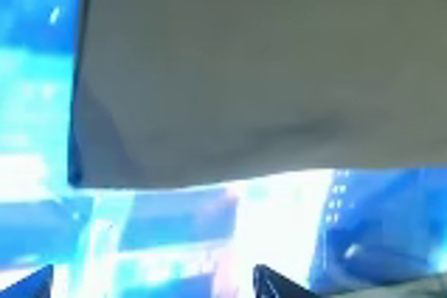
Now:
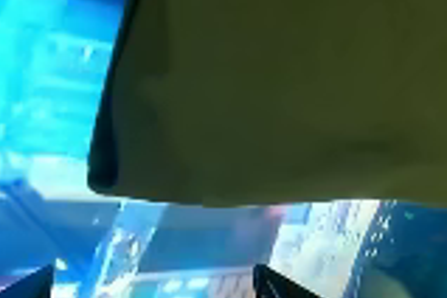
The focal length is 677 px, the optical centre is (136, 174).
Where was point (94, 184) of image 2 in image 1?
[75, 183]
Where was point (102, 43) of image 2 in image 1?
[64, 84]
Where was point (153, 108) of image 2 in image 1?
[111, 123]
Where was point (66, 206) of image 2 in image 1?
[56, 201]
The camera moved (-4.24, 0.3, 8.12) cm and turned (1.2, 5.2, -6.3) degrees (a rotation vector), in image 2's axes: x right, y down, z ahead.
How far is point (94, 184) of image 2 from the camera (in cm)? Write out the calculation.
Same point in image 1: (75, 183)
Lens distortion: small
Corrected for the turn = (75, 183) rotated by (-1.2, -5.2, 6.3) degrees = (11, 187)
Disparity in x = 11 - 94 = -83 px
Pixels from centre = 11 - 136 = -125 px
Depth = (focal length * move right - pixels from centre * move ahead) / disparity = (677 * (-4.24) - (-125) * 8.12) / (-83) = (-2870.48 - (-1015)) / (-83) = -1855.48 / (-83) = 22.4 cm
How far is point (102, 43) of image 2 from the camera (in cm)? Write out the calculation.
Same point in image 1: (64, 84)
Lens distortion: small
Corrected for the turn = (64, 84) rotated by (-1.2, -5.2, 6.3) degrees = (11, 86)
Disparity in x = 11 - 102 = -91 px
Pixels from centre = 11 - 136 = -125 px
Depth = (focal length * move right - pixels from centre * move ahead) / disparity = (677 * (-4.24) - (-125) * 8.12) / (-91) = (-2870.48 - (-1015)) / (-91) = -1855.48 / (-91) = 20.4 cm
